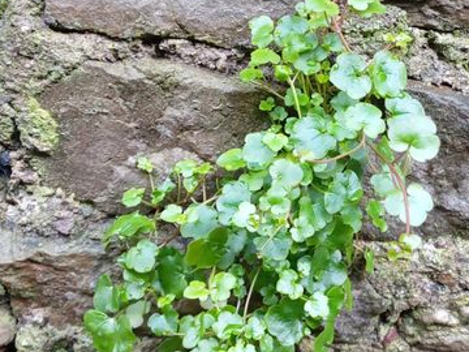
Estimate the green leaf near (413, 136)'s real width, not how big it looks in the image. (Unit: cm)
Best guess: 3.6 centimeters.
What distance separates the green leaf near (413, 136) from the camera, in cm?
Somewhere near 48.5 centimeters.
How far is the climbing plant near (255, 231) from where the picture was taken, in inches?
Around 19.4 inches.
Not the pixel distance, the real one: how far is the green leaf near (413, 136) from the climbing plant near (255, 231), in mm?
~117 millimeters
